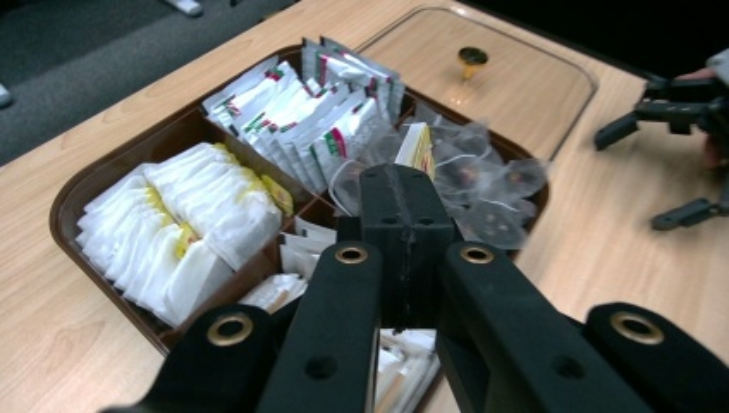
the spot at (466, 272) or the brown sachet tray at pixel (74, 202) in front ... the spot at (466, 272)
